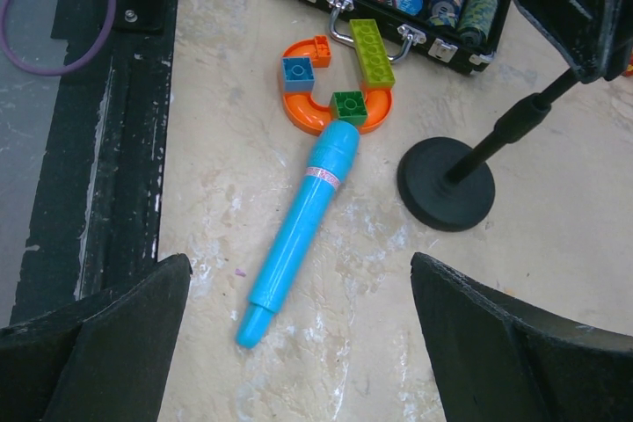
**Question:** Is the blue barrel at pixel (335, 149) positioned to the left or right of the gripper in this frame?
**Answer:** Right.

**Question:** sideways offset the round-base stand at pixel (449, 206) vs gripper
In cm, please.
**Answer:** Right by 15.7 cm.

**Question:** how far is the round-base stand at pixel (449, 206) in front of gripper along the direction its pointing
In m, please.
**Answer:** 0.199 m.

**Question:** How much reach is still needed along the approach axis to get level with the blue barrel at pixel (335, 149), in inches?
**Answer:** 8.6 in.

